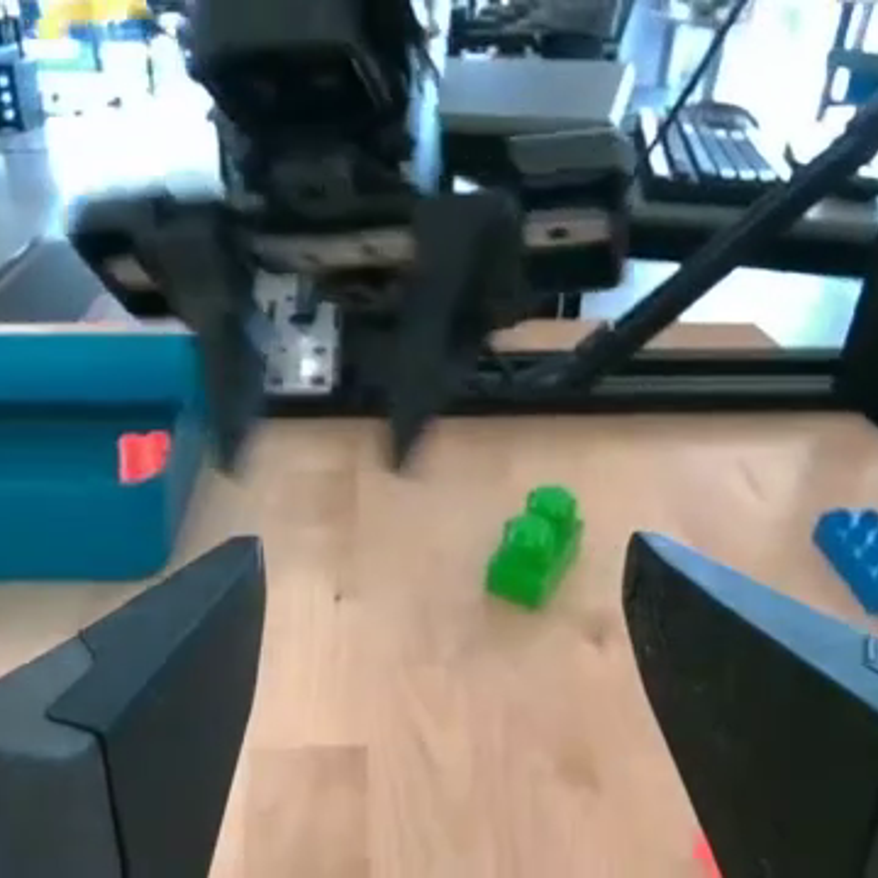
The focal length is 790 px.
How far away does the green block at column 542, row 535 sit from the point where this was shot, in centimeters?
approximately 39.5 centimeters
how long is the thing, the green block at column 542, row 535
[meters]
approximately 0.067 meters
